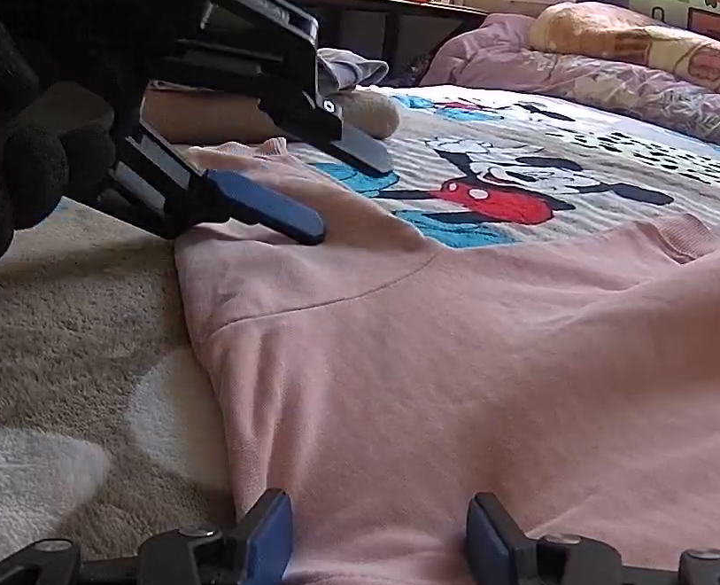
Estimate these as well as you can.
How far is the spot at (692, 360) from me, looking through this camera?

From where the picture was taken, the spot at (692, 360) is about 20.3 centimetres away.

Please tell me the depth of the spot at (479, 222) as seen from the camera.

Looking through the camera, the spot at (479, 222) is about 36.1 centimetres away.

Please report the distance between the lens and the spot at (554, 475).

The spot at (554, 475) sits 14.5 centimetres from the camera.

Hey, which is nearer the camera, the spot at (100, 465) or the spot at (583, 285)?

Out of the spot at (100, 465) and the spot at (583, 285), closest to the camera is the spot at (100, 465).

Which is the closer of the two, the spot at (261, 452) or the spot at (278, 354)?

Between the spot at (261, 452) and the spot at (278, 354), the one closer to the camera is the spot at (261, 452).

